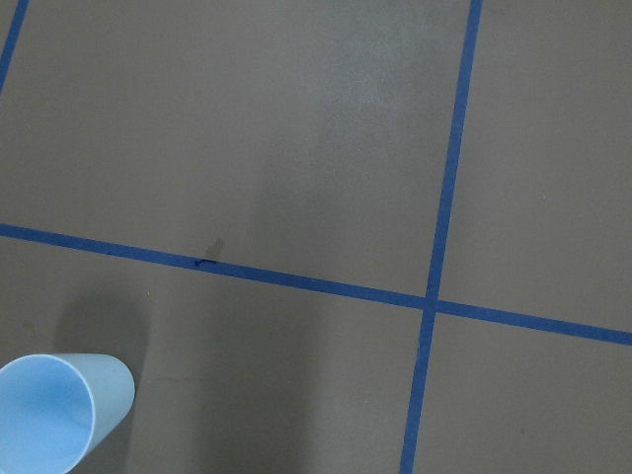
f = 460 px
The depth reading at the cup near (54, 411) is 34.4 centimetres.
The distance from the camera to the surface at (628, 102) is 38.0 centimetres.
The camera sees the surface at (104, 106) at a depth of 39.1 centimetres.
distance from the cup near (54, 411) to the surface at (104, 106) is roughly 25.0 centimetres
